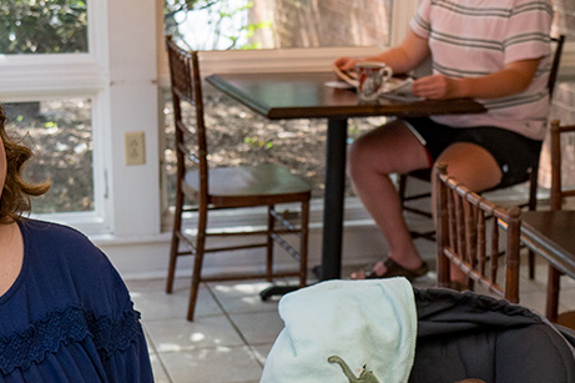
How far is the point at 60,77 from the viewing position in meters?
4.47

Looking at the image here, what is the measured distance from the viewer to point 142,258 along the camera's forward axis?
472cm

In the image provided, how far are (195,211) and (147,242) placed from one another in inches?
9.7

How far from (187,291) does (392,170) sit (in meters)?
1.00

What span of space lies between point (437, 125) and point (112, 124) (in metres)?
1.33

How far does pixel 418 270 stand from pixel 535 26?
1051 millimetres

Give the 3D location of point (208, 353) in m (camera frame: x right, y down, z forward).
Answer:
(-0.29, 0.59, 3.95)

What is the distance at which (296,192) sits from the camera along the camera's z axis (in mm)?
4186

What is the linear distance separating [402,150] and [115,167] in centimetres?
120

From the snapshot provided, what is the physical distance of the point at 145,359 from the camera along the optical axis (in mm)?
1671

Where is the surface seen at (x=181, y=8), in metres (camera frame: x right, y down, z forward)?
(-0.45, -0.77, 4.64)

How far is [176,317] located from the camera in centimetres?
428

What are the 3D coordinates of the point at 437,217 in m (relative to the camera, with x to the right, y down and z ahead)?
(0.40, 0.07, 2.92)

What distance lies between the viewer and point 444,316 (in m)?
1.93

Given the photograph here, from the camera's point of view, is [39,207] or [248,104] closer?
[248,104]

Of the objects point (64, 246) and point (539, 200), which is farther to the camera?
point (539, 200)

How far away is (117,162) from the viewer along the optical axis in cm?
458

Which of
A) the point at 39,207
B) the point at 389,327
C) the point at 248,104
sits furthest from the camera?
the point at 39,207

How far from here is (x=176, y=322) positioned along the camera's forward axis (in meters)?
4.23

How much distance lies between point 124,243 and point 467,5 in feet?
5.66

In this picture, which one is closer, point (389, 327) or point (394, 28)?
point (389, 327)

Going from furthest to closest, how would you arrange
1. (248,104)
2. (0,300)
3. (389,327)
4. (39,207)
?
(39,207), (248,104), (389,327), (0,300)

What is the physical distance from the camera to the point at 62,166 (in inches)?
182
